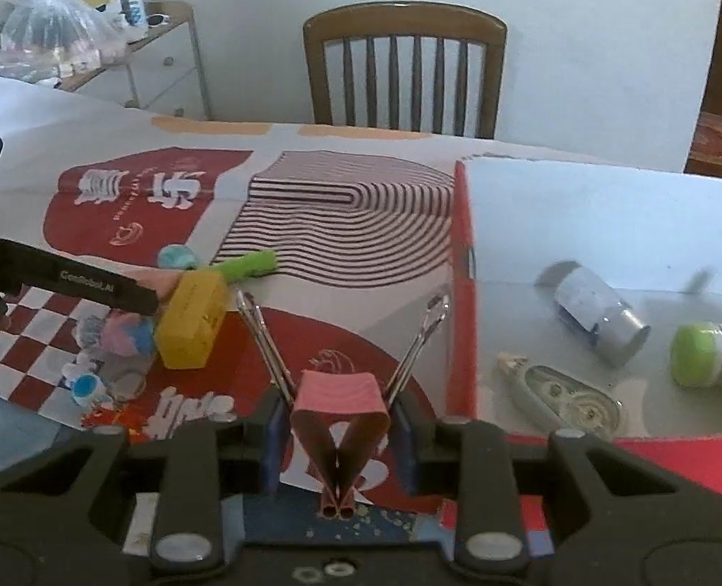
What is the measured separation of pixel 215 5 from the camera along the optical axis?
3.751 feet

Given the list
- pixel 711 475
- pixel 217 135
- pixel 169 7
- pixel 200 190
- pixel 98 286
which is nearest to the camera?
pixel 711 475

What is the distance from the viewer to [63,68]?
81.0 centimetres

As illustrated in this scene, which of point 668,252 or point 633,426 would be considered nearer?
point 633,426

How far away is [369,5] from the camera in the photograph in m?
1.040

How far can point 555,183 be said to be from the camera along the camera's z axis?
0.347 meters

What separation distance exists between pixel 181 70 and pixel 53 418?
1090 millimetres

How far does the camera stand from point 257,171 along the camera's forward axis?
54.3cm

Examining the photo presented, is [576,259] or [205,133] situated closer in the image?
[576,259]

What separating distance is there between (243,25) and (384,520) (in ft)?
4.060

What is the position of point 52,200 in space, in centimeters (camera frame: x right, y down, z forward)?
(-36.3, -10.7, 53.7)

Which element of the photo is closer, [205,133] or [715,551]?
[715,551]

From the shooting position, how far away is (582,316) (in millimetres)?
341

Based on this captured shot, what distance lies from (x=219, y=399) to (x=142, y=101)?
93.9cm

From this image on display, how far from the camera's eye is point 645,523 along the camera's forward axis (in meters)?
0.059

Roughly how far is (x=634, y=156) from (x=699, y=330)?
1086mm

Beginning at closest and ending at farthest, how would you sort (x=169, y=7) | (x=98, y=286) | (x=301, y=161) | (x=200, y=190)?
(x=98, y=286) → (x=200, y=190) → (x=301, y=161) → (x=169, y=7)

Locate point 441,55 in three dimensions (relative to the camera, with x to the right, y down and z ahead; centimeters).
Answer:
(19.2, -55.2, 113.0)

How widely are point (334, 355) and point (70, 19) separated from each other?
2.906 feet

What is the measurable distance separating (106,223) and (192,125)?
0.750 ft

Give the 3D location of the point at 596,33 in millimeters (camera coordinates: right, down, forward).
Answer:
(549, -590, 1016)

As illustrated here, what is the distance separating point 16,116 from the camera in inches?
27.26

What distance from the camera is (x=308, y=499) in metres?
0.285
